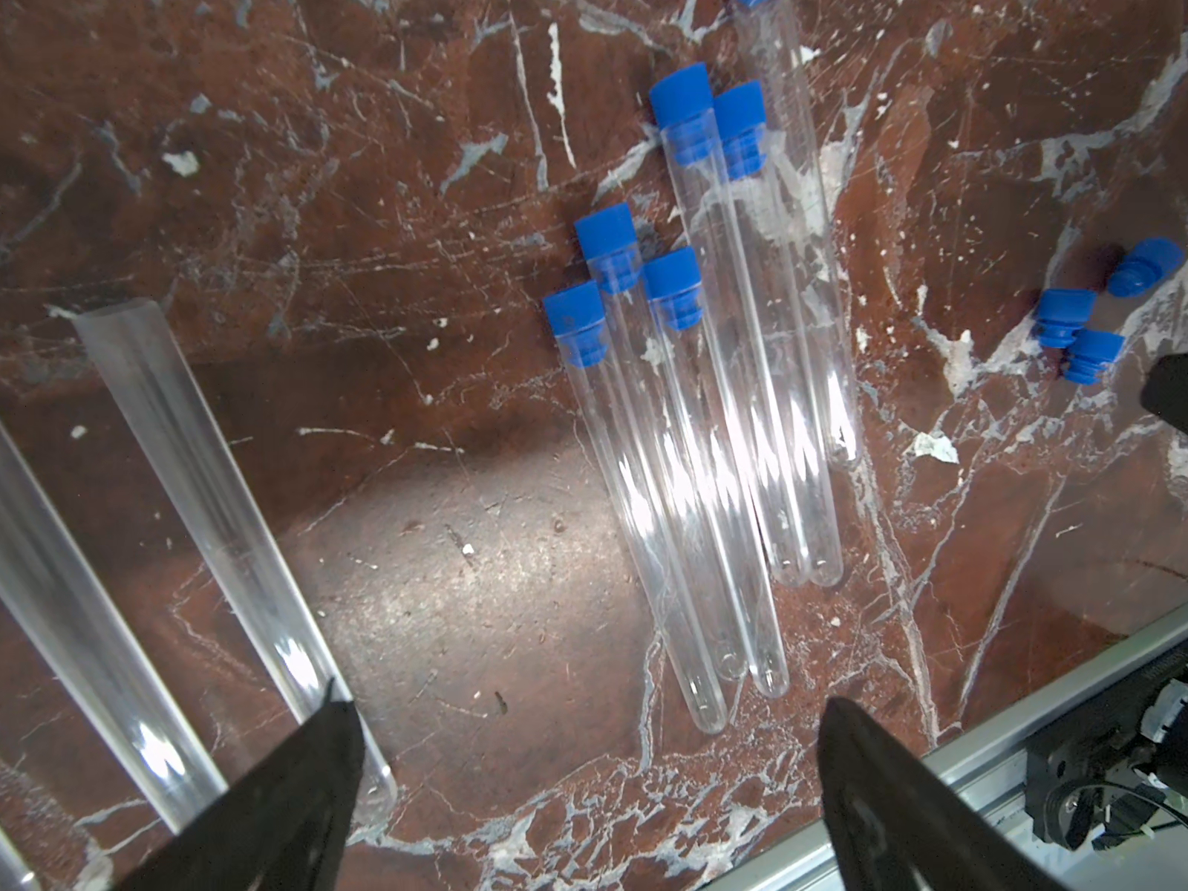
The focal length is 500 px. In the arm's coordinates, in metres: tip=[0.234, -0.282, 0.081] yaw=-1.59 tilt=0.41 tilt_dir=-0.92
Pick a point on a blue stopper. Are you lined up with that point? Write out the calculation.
Blue stopper: at (674, 273)
Where the gripper would land: (515, 564)
Gap right in the picture: about 0.045 m
Gap up in the picture: about 0.083 m
Picture right, in the arm's axes = (cos(yaw), sin(yaw)) = (cos(-1.59), sin(-1.59)) = (-0.019, -1.000)
Picture up, in the arm's axes = (-sin(yaw), cos(yaw)) = (1.000, -0.019)
Move = gap right * picture right + gap up * picture up = 0.045 * (-0.019, -1.000) + 0.083 * (1.000, -0.019) = (0.082, -0.047) m
Goal = tip + move = (0.234, -0.282) + (0.082, -0.047) = (0.316, -0.329) m
Length of the move = sqrt(0.082^2 + (-0.047)^2) = 0.095 m
Lined up (within 0.02 m)? 0.095 >= 0.02, so no
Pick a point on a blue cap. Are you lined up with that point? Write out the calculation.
Blue cap: at (575, 307)
Where the gripper would land: (515, 564)
Gap right in the picture: about 0.016 m
Gap up in the picture: about 0.073 m
Picture right, in the arm's axes = (cos(yaw), sin(yaw)) = (cos(-1.59), sin(-1.59)) = (-0.019, -1.000)
Picture up, in the arm's axes = (-sin(yaw), cos(yaw)) = (1.000, -0.019)
Move = gap right * picture right + gap up * picture up = 0.016 * (-0.019, -1.000) + 0.073 * (1.000, -0.019) = (0.073, -0.017) m
Goal = tip + move = (0.234, -0.282) + (0.073, -0.017) = (0.307, -0.299) m
Length of the move = sqrt(0.073^2 + (-0.017)^2) = 0.075 m
Lined up (within 0.02 m)? 0.075 >= 0.02, so no
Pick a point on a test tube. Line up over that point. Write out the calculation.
Test tube: at (31, 540)
Where the gripper would land: (515, 564)
Gap right in the picture: about -0.116 m
Gap up in the picture: about 0.023 m
Picture right, in the arm's axes = (cos(yaw), sin(yaw)) = (cos(-1.59), sin(-1.59)) = (-0.019, -1.000)
Picture up, in the arm's axes = (-sin(yaw), cos(yaw)) = (1.000, -0.019)
Move = gap right * picture right + gap up * picture up = -0.116 * (-0.019, -1.000) + 0.023 * (1.000, -0.019) = (0.025, 0.116) m
Goal = tip + move = (0.234, -0.282) + (0.025, 0.116) = (0.259, -0.166) m
Length of the move = sqrt(0.025^2 + 0.116^2) = 0.119 m
Lined up before the move (within 0.02 m)? 0.119 >= 0.02, so no
